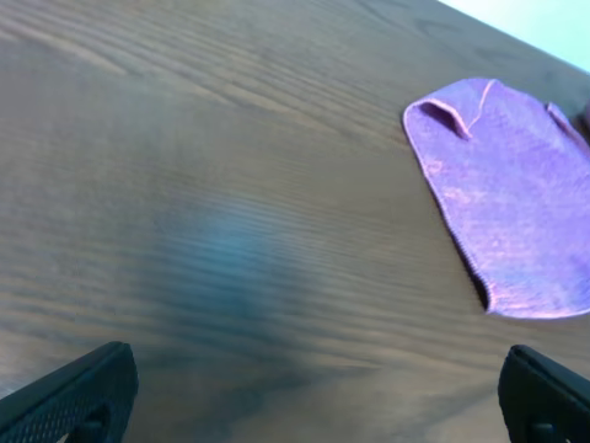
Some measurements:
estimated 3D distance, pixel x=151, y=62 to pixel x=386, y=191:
19.5 cm
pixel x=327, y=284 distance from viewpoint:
24.4 cm
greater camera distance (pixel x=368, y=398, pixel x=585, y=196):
pixel x=585, y=196
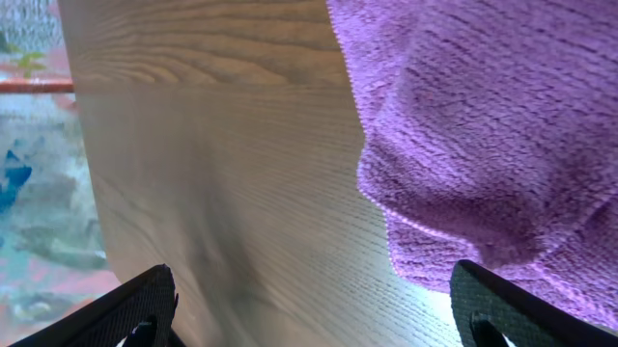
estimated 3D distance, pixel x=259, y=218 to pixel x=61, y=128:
88.1 cm
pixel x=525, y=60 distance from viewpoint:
10.2 cm
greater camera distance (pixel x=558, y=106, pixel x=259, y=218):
pixel x=259, y=218
